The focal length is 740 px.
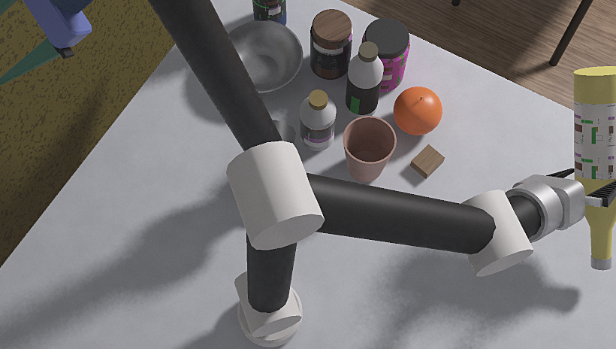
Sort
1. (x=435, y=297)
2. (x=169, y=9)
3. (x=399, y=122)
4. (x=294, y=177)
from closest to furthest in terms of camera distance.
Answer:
(x=294, y=177) → (x=169, y=9) → (x=435, y=297) → (x=399, y=122)

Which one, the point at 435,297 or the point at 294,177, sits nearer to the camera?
the point at 294,177

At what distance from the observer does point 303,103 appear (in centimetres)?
119.6

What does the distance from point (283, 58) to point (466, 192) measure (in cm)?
40.1

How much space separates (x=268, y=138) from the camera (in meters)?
1.05

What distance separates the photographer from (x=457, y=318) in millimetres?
1151

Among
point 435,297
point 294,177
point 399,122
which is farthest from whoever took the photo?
point 399,122

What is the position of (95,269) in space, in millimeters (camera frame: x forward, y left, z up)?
(1182, 339, -151)

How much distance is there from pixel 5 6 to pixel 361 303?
2.162 ft

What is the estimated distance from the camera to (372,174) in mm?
1204

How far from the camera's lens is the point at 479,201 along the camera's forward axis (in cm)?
89.2

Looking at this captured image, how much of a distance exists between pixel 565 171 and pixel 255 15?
0.60 m

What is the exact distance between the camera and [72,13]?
2.905 feet

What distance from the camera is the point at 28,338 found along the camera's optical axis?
1.14m

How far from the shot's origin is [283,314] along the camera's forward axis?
1021 millimetres

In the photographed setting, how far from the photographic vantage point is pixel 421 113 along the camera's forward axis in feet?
3.99

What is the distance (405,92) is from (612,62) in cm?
145.5

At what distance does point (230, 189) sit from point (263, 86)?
0.668 feet

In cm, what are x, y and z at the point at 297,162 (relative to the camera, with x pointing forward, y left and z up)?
(72.5, 1.1, 1.1)

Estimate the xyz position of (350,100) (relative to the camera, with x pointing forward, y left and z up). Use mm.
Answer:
(1254, -72, 125)

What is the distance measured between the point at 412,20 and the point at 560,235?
1.41m

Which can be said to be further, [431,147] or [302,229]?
[431,147]

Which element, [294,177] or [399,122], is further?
[399,122]
